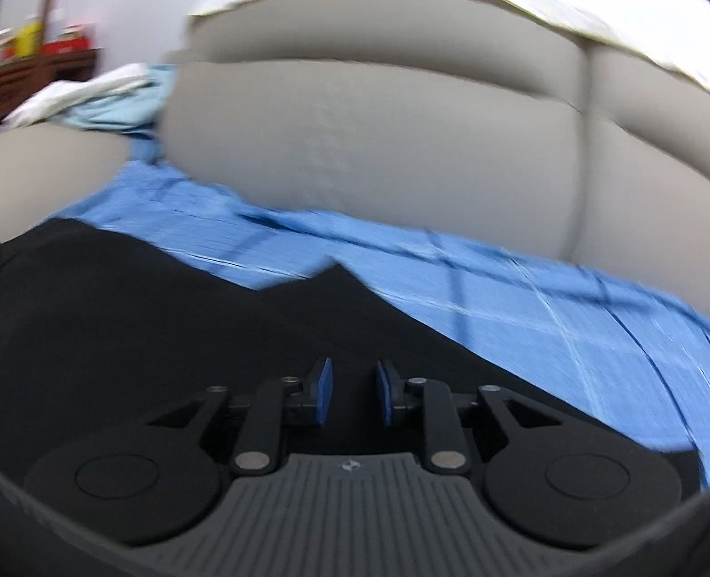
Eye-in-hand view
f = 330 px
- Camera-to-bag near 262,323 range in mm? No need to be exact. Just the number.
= Can't see any bag
